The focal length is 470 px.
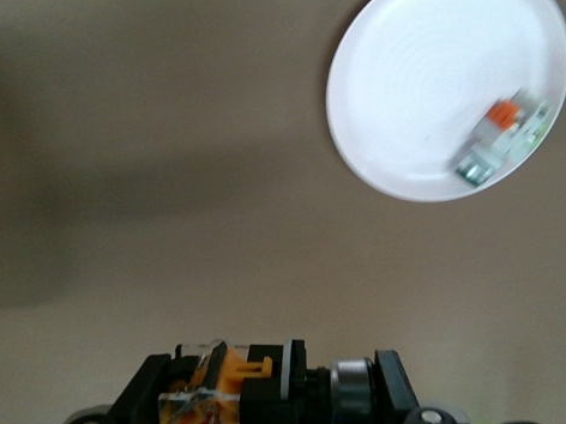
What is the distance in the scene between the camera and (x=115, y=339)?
48.7 centimetres

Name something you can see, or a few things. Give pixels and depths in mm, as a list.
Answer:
- orange switch [234,409]: 133 mm

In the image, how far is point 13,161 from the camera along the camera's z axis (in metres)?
0.387

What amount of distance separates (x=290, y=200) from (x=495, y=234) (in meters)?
0.197

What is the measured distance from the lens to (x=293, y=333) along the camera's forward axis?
487mm

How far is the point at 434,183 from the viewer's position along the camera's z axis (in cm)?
39.2

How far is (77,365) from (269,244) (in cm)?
25.8

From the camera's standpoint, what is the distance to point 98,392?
527 mm

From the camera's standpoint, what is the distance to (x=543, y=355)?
51.2cm

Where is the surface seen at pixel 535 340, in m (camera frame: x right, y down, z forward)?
(0.278, 0.142, 0.499)

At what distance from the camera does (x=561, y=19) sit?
32.1cm

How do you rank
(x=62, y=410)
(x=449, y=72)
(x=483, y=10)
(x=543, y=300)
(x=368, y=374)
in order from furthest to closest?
(x=62, y=410) → (x=543, y=300) → (x=449, y=72) → (x=483, y=10) → (x=368, y=374)

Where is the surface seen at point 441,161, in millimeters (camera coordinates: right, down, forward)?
(135, -43, 387)

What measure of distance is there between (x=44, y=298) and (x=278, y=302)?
227mm

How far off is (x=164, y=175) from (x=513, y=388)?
1.529ft

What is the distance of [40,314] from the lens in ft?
1.539

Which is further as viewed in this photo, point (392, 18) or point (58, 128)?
point (58, 128)

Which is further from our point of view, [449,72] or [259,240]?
[259,240]
